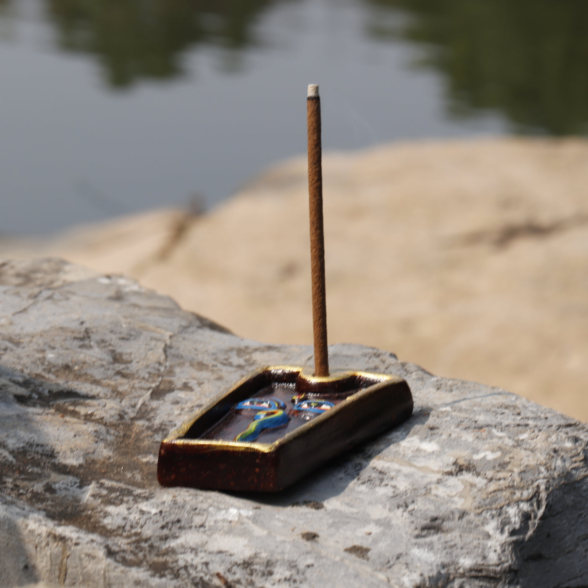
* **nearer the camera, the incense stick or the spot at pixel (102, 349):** incense stick
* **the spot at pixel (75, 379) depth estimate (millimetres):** 463
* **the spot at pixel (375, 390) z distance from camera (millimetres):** 407
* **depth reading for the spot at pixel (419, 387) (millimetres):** 462
